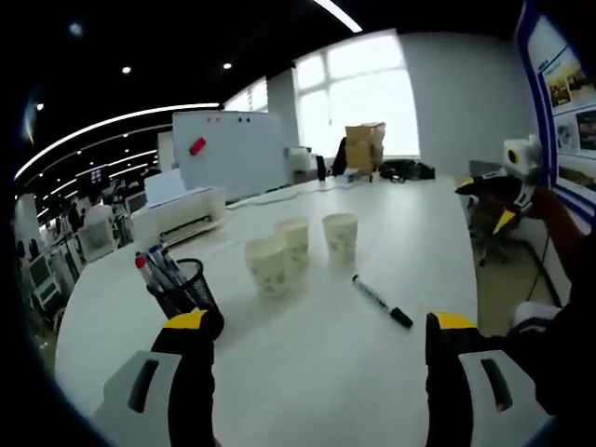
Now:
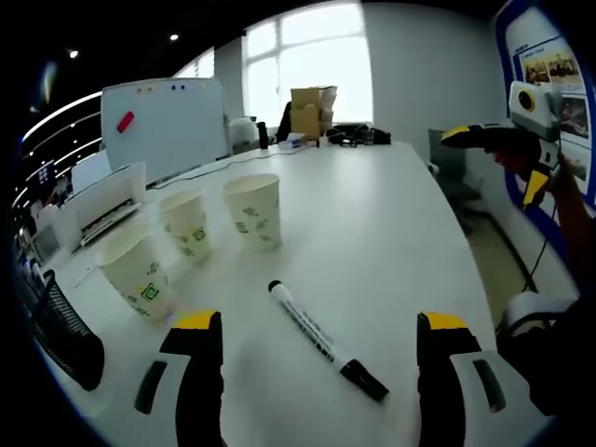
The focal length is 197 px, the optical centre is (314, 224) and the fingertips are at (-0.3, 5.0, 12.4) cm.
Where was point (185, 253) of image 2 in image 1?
[293, 259]
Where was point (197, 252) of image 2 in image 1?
[303, 259]
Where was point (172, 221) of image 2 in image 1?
[288, 238]
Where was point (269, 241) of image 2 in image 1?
[347, 256]
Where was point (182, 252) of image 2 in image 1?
[291, 258]
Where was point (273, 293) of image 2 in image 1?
[355, 282]
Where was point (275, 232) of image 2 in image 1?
[352, 251]
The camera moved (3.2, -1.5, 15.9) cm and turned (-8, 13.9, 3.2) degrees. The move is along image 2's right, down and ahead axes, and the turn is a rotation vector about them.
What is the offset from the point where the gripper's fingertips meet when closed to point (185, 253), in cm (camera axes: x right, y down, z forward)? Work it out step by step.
In image 1: (293, 259)
Lens distortion: too large to triangulate
Depth ≈ 20.6 cm
Right of the camera ≈ -16.2 cm
Down from the camera ≈ 3.7 cm
From the fingertips = (right, down, depth) − fingertips = (-16.2, 3.7, 20.6) − (-0.3, 5.0, 12.4) = (-15.9, -1.3, 8.2) cm
Between the fingers? no
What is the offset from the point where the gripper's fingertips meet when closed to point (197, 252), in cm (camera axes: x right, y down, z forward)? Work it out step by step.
In image 1: (303, 259)
Lens distortion: too large to triangulate
Depth ≈ 21.4 cm
Right of the camera ≈ -14.7 cm
Down from the camera ≈ 3.6 cm
From the fingertips = (right, down, depth) − fingertips = (-14.7, 3.6, 21.4) − (-0.3, 5.0, 12.4) = (-14.4, -1.4, 9.0) cm
Between the fingers? no
